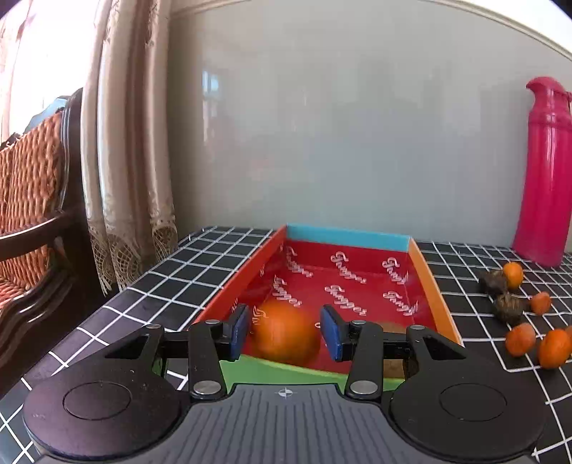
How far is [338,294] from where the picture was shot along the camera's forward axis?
29.2 centimetres

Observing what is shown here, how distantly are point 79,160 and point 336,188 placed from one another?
1.964 feet

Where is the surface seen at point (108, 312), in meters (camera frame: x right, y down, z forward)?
(-0.197, 0.073, 0.243)

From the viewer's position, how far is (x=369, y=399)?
5.6cm

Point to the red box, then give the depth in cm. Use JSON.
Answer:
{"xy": [422, 266], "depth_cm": 24.0}

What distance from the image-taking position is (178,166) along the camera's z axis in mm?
559

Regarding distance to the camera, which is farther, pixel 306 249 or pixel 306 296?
pixel 306 249

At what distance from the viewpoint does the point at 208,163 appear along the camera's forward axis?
543 millimetres

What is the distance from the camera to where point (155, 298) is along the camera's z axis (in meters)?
0.278

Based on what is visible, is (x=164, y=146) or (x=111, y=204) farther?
(x=164, y=146)

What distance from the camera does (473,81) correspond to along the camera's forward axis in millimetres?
358

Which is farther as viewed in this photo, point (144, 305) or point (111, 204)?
point (111, 204)

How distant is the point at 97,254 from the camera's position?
1.539ft

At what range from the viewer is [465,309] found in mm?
252

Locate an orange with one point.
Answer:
[286,334]

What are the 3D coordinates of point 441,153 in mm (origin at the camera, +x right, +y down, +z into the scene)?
(300, -180, 430)

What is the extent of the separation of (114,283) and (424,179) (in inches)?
26.76

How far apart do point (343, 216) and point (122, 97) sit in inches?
20.11

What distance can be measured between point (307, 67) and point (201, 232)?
0.386 meters
